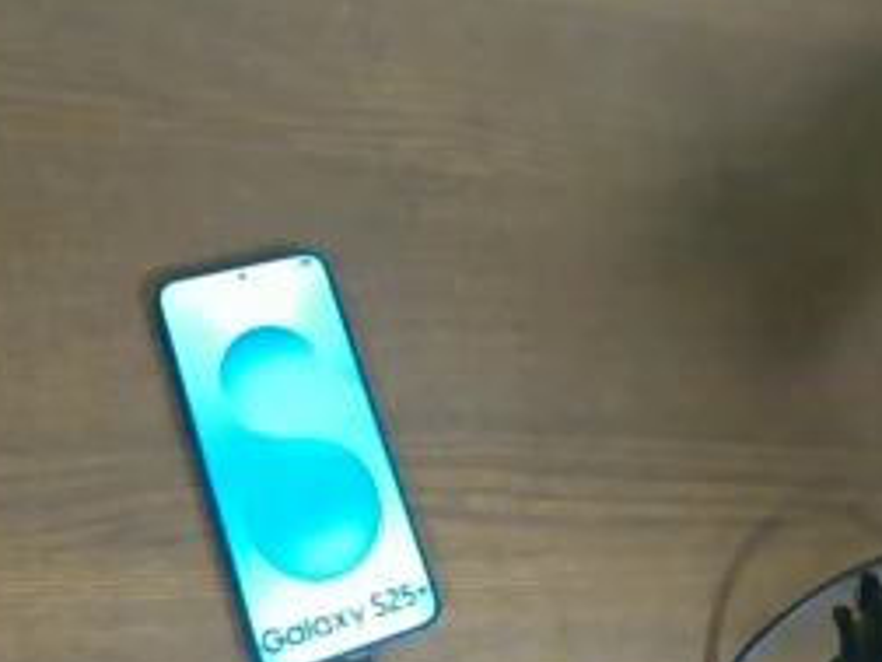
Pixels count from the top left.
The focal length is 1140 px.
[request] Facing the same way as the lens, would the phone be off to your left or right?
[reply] left
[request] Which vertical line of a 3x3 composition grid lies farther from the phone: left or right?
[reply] right
